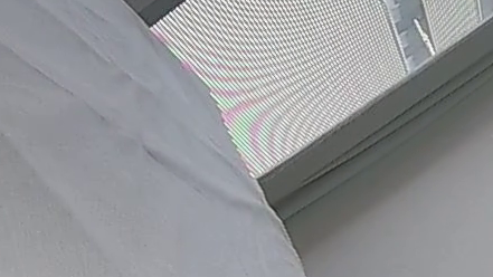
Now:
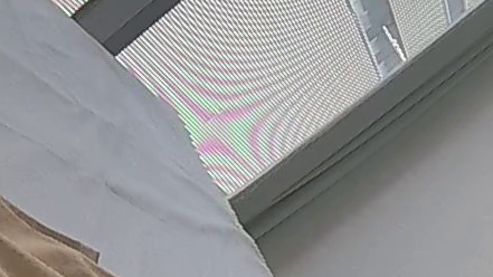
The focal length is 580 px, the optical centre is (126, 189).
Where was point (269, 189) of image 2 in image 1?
[285, 180]
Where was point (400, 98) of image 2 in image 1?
[426, 93]
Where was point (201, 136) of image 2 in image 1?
[226, 120]
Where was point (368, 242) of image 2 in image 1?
[388, 236]
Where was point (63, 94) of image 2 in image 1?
[97, 60]
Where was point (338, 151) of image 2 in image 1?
[362, 142]
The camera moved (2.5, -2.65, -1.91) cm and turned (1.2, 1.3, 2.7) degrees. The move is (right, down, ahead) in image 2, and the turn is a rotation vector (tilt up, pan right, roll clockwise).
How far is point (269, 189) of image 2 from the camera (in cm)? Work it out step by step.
Same point in image 1: (285, 180)
Lens distortion: small
With the camera's turn undone = (285, 180) rotated by (-1.2, -1.3, -2.7) degrees = (271, 185)
Disparity in y = 185 - 189 = -4 px, too small to triangulate
Depth by eye ~ 212.0 cm
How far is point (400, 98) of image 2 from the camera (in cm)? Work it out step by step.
Same point in image 1: (426, 93)
Lens distortion: too large to triangulate
Depth by eye ~ 200.1 cm
